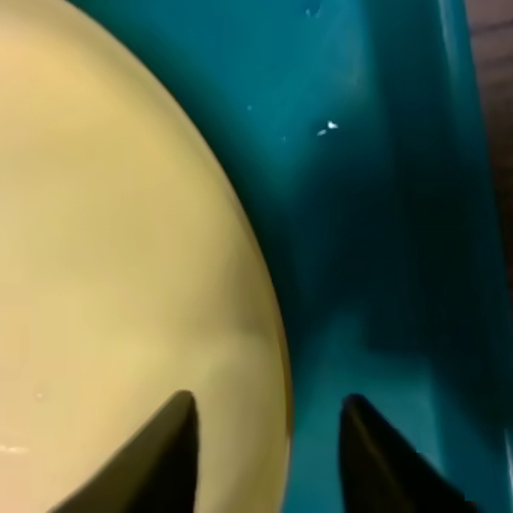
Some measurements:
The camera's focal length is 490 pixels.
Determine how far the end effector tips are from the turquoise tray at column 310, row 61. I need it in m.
0.073 m
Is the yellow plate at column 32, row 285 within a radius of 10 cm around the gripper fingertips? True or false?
True
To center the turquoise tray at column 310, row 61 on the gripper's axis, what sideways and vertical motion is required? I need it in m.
Right: 0.009 m / up: 0.063 m
